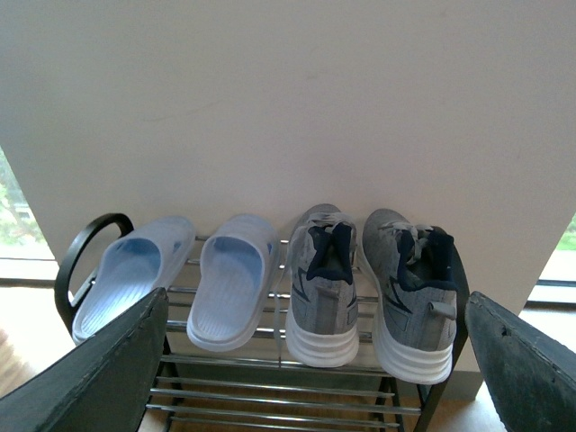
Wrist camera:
Q1. Can you see whether the surface at (x=407, y=34) or the surface at (x=257, y=145) is farther from the camera?
A1. the surface at (x=257, y=145)

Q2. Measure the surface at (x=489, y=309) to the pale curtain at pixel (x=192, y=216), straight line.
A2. I don't see a pale curtain.

Q3. Please report the distance between the lens and the pale wall at pixel (x=288, y=100).
A3. 492 millimeters

